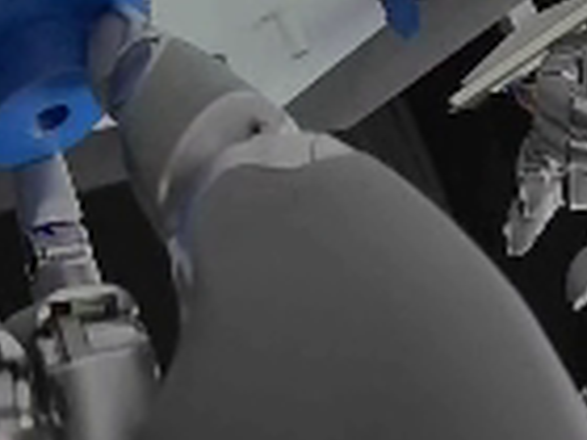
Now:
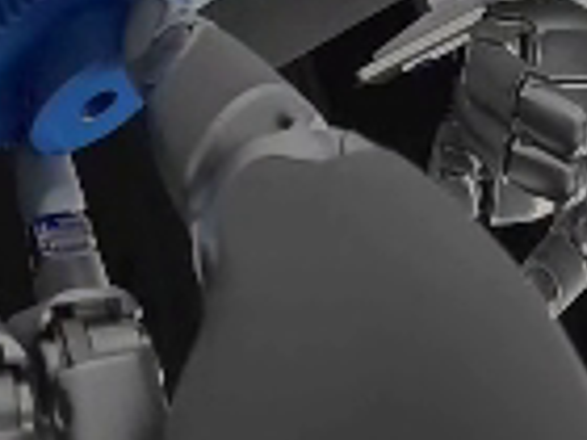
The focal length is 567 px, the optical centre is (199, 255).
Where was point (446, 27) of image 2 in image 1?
[529, 46]
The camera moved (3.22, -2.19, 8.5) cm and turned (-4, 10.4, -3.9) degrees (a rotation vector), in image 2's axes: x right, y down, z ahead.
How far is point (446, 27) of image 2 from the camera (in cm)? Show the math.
Match in image 1: (529, 46)
Lens distortion: too large to triangulate
Depth ≈ 140.2 cm
